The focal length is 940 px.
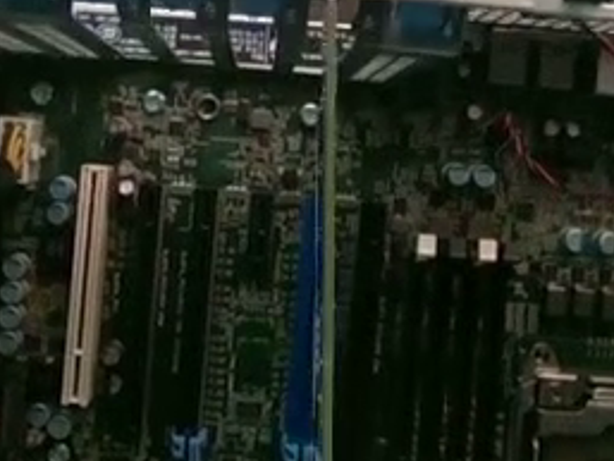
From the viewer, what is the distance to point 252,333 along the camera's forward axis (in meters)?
0.354

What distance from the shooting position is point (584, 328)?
0.360 metres

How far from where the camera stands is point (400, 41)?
241 mm

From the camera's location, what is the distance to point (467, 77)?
34.7 centimetres

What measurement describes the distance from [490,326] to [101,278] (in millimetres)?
144

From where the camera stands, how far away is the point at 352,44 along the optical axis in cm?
24.8

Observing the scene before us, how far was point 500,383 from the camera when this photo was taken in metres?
0.358

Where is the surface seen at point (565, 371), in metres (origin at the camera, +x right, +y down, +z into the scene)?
(0.096, 0.052, 0.360)

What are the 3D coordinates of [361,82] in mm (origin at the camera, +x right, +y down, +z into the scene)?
(20, -56, 349)

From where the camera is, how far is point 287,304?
13.93 inches

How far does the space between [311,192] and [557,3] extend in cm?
16.3

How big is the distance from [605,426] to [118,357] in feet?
0.588

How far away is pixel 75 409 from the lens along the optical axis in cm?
35.2

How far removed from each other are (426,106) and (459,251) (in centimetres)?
5.6

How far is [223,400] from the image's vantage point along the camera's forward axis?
35.5 centimetres

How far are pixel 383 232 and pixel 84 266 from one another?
108 millimetres

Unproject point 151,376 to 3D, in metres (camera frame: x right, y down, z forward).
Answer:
(-0.057, 0.053, 0.351)

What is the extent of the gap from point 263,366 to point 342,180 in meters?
0.075
